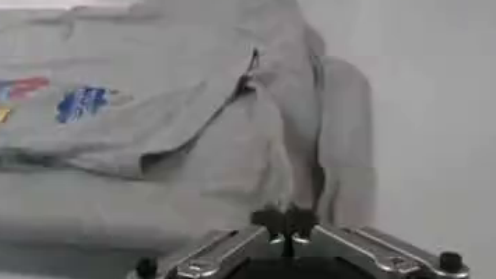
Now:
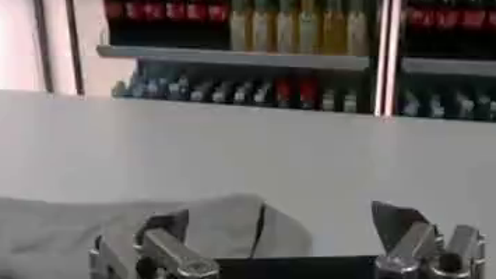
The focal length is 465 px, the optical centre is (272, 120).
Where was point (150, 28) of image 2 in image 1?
out of view
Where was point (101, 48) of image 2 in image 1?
out of view
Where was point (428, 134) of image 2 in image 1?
out of view
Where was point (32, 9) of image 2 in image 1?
out of view
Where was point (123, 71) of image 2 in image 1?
out of view
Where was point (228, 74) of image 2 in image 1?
out of view
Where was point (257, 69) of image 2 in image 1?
out of view
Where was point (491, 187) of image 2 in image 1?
out of view
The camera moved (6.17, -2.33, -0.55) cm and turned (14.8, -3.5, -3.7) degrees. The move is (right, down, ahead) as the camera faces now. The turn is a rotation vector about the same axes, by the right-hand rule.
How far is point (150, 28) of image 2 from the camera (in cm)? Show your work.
In image 1: out of view, so can't triangulate
Depth by eye ≈ 155.1 cm
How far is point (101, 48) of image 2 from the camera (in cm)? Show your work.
In image 1: out of view, so can't triangulate
Depth by eye ≈ 154.9 cm
